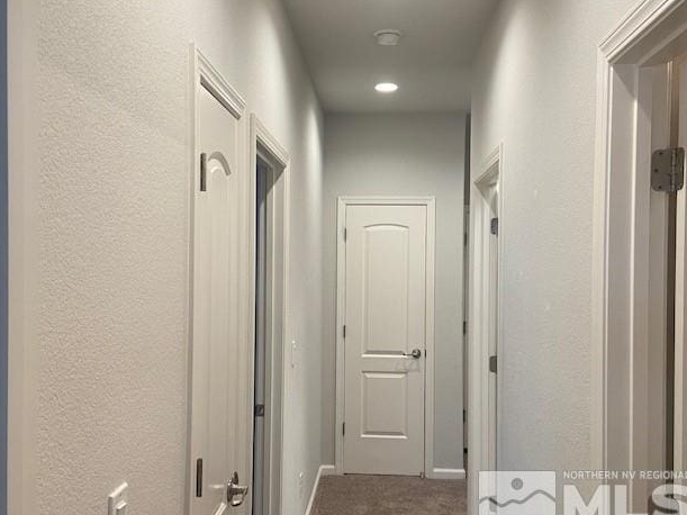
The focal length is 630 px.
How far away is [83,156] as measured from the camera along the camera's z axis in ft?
3.05

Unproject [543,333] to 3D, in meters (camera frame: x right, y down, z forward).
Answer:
(0.63, 0.24, 1.97)

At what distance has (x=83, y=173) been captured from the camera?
0.93 meters

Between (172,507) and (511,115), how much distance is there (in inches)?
74.4

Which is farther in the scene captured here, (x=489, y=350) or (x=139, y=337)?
(x=489, y=350)

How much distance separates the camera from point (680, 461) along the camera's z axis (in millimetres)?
1326

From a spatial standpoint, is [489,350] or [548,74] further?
[489,350]

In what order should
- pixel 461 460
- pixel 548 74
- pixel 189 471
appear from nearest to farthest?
1. pixel 189 471
2. pixel 548 74
3. pixel 461 460

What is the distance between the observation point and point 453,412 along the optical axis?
4863mm

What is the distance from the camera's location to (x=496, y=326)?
10.4 feet

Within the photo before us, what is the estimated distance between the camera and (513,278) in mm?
2448

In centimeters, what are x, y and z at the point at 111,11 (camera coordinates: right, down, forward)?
(-38, -40, 102)

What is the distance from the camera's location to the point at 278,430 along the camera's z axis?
284 cm

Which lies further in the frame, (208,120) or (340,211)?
(340,211)

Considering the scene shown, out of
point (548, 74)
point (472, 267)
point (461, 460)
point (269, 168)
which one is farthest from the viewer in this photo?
point (461, 460)

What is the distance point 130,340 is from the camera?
43.7 inches

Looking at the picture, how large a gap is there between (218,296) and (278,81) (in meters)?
1.31

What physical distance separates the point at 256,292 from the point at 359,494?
2.33 m

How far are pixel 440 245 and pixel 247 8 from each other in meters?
3.07

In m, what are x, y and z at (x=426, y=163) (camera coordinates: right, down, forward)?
(0.64, -0.73, 4.88)

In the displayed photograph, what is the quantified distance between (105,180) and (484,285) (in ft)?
8.50

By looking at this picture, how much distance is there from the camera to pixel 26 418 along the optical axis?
76 centimetres

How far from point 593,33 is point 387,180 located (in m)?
3.38
